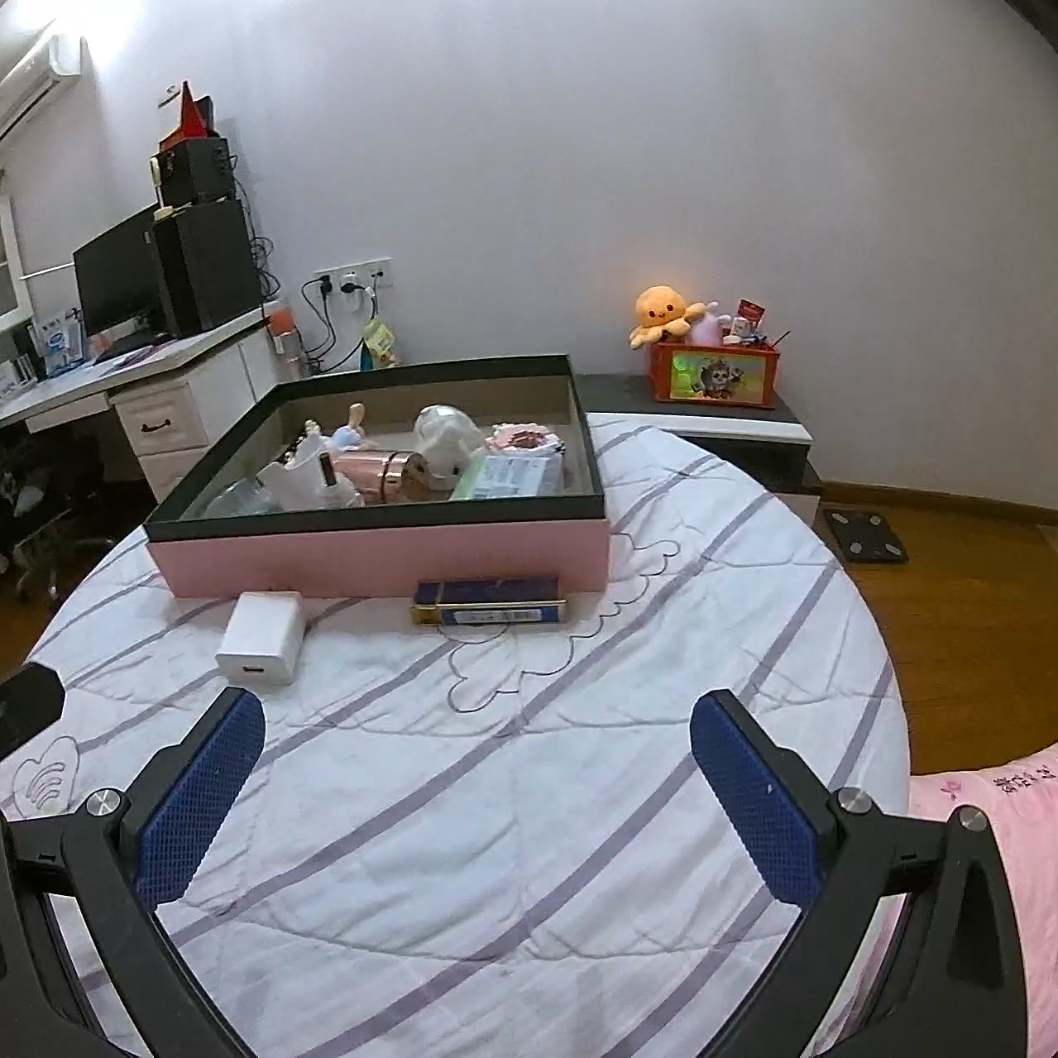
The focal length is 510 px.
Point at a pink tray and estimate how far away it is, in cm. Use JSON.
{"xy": [385, 554], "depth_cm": 26.6}
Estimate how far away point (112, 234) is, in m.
1.147
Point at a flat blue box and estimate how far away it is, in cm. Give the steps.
Pixel: (489, 604)
Edge pixels: (412, 603), (563, 599)
Size in the image = √((563 - 412)² + (603 - 599)²) = 151 px
True size ≈ 7.7 cm
Depth = focal length × true size / size in the image = 510 × 7.7 / 151 = 26.0 cm
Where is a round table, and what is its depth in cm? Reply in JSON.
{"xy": [774, 612], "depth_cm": 23.5}
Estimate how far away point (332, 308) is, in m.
1.405
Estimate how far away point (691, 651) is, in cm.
22.5
